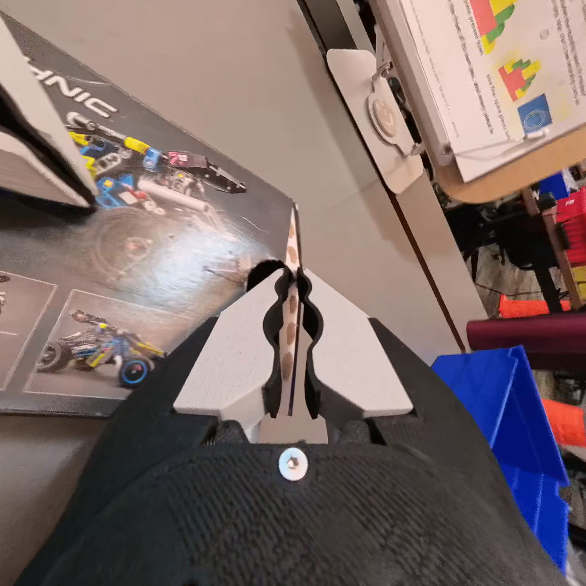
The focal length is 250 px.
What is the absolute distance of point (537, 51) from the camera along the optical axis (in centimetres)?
23.9

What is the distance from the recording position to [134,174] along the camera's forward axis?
11.2 cm

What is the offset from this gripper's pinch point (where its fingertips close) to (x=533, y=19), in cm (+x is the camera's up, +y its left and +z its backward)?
(24.4, -22.8, -8.0)

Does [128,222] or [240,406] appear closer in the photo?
[240,406]

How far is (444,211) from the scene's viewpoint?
1.768m

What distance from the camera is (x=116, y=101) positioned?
0.374ft

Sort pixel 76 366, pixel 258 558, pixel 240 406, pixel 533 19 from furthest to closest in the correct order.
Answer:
1. pixel 533 19
2. pixel 76 366
3. pixel 240 406
4. pixel 258 558

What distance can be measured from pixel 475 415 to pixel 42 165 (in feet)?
1.159

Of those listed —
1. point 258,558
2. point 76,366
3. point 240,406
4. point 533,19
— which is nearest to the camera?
point 258,558

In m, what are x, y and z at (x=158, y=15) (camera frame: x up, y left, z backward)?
(0.236, 0.114, -0.209)

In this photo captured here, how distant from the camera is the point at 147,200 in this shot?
11.3cm

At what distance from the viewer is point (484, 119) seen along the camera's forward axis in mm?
263

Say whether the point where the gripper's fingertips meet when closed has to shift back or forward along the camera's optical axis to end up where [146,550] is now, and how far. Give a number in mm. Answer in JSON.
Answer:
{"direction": "back", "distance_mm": 113}

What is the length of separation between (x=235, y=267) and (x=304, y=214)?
162mm

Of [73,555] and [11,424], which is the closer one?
[73,555]

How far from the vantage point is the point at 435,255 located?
1.475ft

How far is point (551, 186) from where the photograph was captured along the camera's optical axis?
3.891 ft

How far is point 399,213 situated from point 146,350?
1.332 feet

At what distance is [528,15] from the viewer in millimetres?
233

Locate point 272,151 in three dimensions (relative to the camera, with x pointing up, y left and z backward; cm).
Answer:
(14.9, 2.1, -25.9)

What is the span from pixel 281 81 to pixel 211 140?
0.142 metres

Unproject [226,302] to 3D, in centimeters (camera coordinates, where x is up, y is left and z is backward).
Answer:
(-0.5, 3.4, -12.6)

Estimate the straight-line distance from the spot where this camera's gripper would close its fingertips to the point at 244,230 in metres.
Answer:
0.037

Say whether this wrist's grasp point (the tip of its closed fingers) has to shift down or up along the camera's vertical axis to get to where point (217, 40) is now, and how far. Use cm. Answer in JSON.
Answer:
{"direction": "up", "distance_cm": 23.3}

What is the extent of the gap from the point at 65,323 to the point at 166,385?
53 mm

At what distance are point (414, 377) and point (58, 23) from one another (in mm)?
297

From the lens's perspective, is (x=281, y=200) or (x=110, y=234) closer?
(x=110, y=234)
